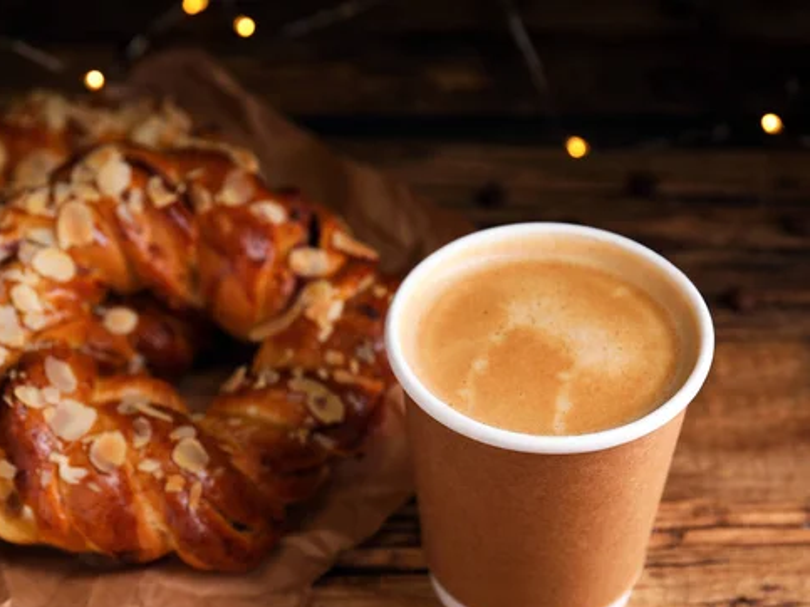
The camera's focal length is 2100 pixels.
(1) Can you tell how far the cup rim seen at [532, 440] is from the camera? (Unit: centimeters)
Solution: The cup rim seen at [532, 440] sits about 50.3 cm away.
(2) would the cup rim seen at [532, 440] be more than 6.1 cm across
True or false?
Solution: true
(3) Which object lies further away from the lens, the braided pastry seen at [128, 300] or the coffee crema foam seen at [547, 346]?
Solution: The braided pastry.
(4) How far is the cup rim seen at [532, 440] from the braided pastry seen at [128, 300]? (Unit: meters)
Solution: My estimate is 0.172 m.
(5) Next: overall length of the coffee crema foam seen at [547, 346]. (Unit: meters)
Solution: It measures roughly 0.068 m.
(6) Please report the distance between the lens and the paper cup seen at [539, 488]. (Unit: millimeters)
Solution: Looks like 518 mm.
